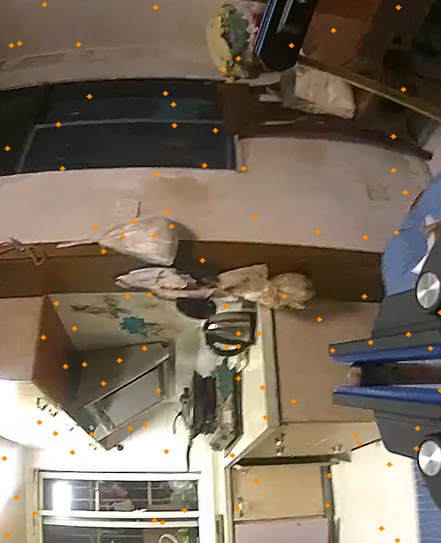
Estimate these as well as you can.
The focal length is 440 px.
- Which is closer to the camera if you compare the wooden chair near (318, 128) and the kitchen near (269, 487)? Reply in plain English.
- The wooden chair is nearer the lens.
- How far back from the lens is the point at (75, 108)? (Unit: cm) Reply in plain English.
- The point at (75, 108) sits about 203 centimeters away.
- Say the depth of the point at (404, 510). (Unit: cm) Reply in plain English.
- Roughly 176 centimeters.
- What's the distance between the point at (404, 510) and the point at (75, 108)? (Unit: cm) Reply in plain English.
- Just about 261 centimeters.
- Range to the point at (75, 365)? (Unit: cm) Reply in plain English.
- About 219 centimeters.
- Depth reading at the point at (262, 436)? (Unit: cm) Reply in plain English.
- It's about 161 centimeters away.
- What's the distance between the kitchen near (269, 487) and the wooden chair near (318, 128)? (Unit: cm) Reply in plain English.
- approx 223 centimeters
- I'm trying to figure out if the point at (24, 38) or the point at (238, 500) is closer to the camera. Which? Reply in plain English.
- That's the point at (24, 38).
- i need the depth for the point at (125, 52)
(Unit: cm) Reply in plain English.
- It's about 214 centimeters away.
